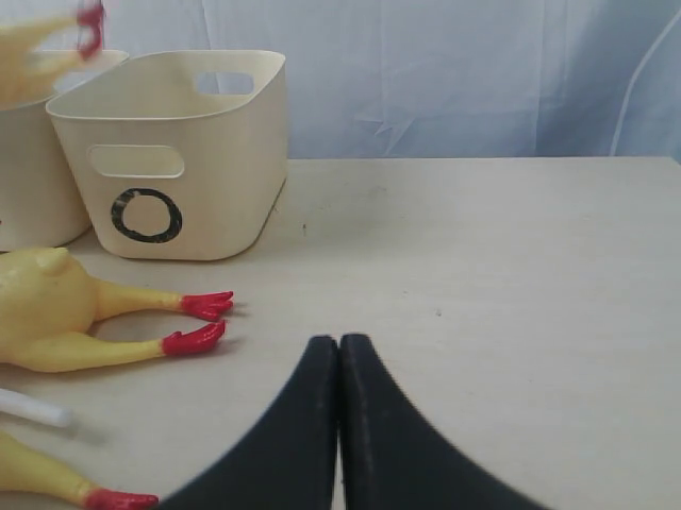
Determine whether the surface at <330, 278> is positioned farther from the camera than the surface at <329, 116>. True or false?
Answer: false
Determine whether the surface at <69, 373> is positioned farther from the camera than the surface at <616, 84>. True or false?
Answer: false
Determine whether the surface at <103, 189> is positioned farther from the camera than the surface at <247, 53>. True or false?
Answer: false
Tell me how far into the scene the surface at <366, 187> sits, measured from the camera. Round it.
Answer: about 24 in
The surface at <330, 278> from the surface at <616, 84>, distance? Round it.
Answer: about 20 in
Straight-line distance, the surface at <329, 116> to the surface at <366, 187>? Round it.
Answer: about 8 in
